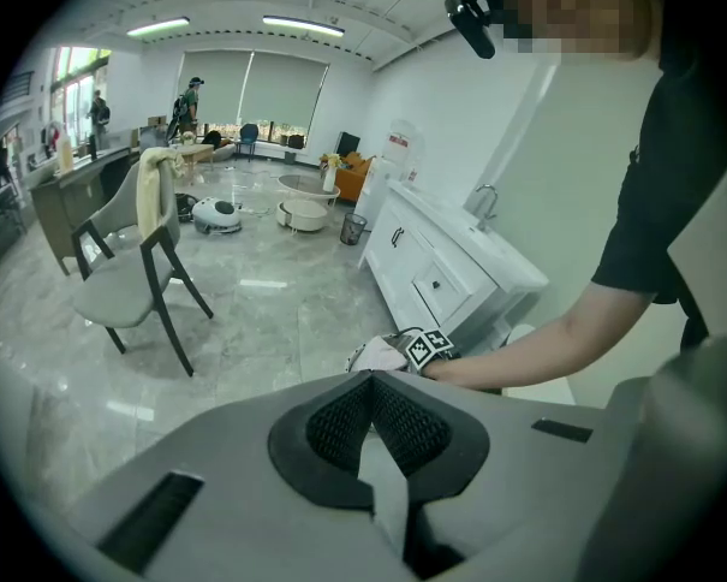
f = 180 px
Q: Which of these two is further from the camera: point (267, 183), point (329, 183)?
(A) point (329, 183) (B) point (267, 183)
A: B
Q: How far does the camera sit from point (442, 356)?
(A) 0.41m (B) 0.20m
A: A
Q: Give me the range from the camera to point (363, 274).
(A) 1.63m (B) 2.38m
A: A
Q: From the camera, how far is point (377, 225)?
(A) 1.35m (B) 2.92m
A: A
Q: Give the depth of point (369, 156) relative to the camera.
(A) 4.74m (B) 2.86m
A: B
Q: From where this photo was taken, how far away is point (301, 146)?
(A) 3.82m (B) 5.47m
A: A
